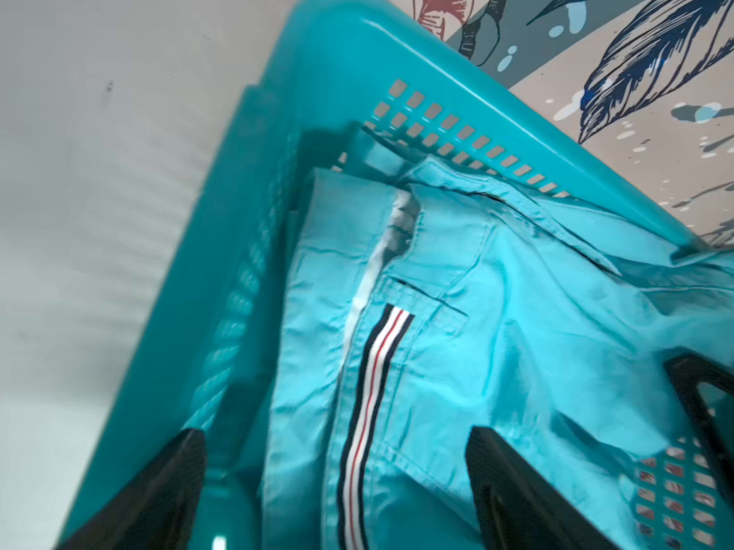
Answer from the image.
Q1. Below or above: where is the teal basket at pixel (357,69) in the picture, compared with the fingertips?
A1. In the picture, the teal basket at pixel (357,69) is above the fingertips.

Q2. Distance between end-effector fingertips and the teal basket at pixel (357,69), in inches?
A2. The fingertips are 5.5in from the teal basket at pixel (357,69).

